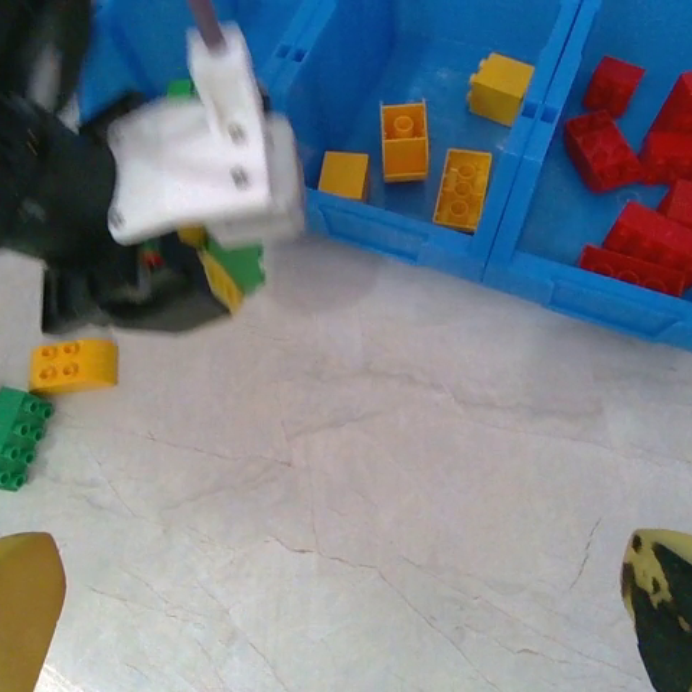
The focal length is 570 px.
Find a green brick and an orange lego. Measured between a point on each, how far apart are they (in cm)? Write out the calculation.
Green brick: pixel (3, 453), depth ≈ 36.1 cm
Orange lego: pixel (74, 366), depth ≈ 38.5 cm
Difference in the image plane ≈ 6.5 cm
Depth difference = 38.5 - 36.1 = 2.4 cm
Straight-line distance = sqrt(difference in the image plane^2 + depth difference^2) = sqrt(6.5^2 + 2.4^2) = 6.9 cm
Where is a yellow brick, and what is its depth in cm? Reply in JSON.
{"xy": [500, 82], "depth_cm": 41.7}
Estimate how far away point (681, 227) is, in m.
0.362
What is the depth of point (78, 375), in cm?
38.6
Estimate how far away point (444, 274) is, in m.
0.403
